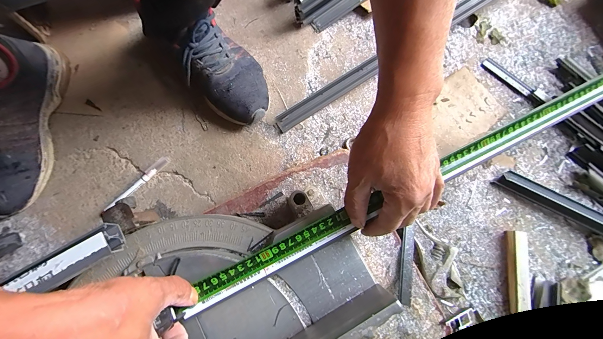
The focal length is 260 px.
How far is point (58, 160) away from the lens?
0.442 metres

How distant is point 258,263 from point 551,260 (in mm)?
476

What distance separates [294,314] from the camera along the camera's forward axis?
0.977 ft

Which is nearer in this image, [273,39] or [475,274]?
[475,274]

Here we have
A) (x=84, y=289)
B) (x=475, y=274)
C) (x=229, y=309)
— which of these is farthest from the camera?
(x=475, y=274)

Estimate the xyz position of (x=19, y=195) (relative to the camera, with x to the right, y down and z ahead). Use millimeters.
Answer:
(-437, 40, 401)

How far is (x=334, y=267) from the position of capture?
0.310 meters

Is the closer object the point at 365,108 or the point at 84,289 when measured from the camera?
the point at 84,289

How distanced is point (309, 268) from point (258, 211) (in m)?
0.127

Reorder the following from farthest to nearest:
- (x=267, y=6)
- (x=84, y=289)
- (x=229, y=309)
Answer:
(x=267, y=6) → (x=229, y=309) → (x=84, y=289)

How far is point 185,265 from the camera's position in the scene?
0.301 metres

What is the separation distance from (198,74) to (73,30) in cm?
30.6

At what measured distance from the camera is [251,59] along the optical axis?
45.3cm

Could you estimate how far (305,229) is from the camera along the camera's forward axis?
29.0cm

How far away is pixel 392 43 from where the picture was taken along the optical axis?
8.28 inches

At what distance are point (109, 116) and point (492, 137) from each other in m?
0.601

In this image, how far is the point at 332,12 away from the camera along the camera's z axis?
511 mm

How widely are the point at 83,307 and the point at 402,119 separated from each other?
266 millimetres

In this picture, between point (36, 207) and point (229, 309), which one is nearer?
point (229, 309)

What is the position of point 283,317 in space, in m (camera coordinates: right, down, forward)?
(-0.021, 0.170, 0.296)

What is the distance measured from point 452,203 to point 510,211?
97 mm

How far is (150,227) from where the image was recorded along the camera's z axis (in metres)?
0.332

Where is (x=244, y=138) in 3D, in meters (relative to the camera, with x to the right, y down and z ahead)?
(-0.100, -0.054, 0.456)
